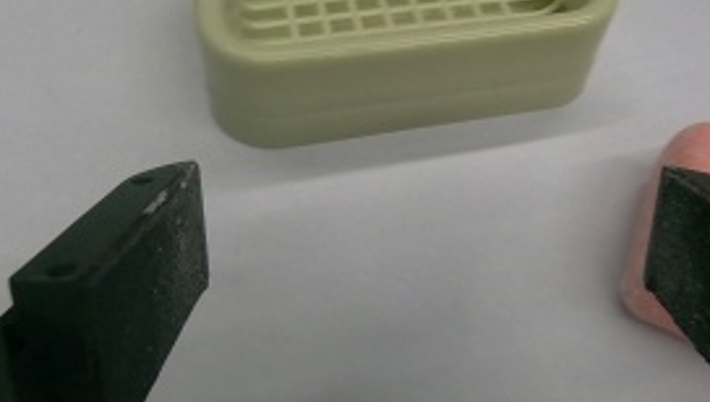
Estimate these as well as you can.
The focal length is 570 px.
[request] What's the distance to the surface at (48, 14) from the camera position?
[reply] around 194 mm
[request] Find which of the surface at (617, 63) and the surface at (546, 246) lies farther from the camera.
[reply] the surface at (617, 63)
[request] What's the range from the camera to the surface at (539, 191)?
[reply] around 162 mm
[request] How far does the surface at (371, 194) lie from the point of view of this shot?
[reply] around 160 mm
